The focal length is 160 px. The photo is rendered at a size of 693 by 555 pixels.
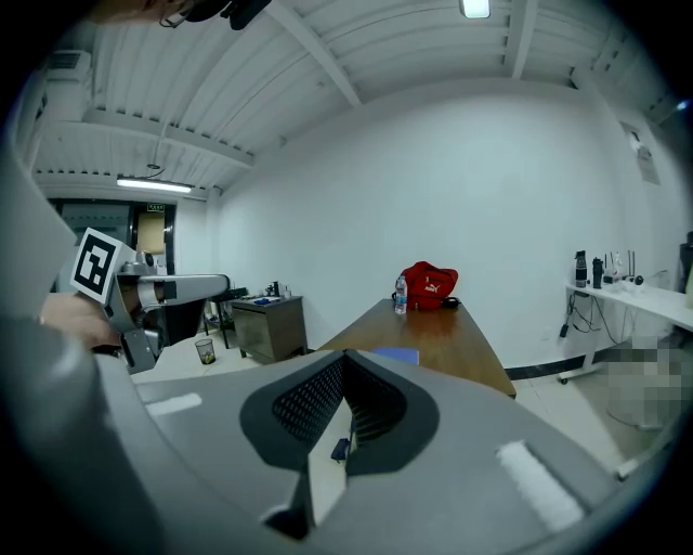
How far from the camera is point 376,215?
1.28 metres

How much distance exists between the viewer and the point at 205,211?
269.2 cm

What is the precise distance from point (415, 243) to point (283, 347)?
1.51 metres

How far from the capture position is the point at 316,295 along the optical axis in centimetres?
162.0

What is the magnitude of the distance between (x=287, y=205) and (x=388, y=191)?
3.739ft

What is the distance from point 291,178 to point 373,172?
0.99 m

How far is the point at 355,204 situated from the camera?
4.435 ft

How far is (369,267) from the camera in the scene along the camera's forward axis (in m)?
1.34

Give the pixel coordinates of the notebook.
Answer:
[392, 355]

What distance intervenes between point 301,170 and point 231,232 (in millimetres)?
1713

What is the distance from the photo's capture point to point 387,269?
1.28 metres

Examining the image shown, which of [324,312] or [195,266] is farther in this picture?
[195,266]

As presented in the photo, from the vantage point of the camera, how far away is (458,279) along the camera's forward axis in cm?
103.5

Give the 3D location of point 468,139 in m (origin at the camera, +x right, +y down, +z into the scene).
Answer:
(0.929, -1.033, 0.876)

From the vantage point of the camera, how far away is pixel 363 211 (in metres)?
1.33

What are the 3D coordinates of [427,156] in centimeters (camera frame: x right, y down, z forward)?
(61.8, -90.7, 104.4)

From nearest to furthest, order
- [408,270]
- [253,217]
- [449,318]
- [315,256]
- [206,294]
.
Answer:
[206,294] → [449,318] → [408,270] → [315,256] → [253,217]

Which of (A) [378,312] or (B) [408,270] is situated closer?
(A) [378,312]
